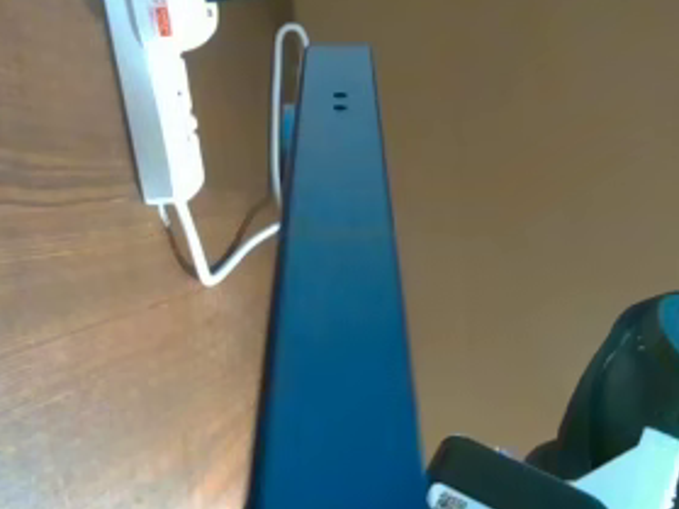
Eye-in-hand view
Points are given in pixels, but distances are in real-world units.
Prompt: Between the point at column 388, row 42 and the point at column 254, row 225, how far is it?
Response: 0.306 meters

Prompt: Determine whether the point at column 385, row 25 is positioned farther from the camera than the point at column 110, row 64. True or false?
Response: true

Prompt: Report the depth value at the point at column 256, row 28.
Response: 0.789 meters

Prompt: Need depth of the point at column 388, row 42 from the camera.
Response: 0.916 meters

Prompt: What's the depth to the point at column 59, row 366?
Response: 0.429 meters

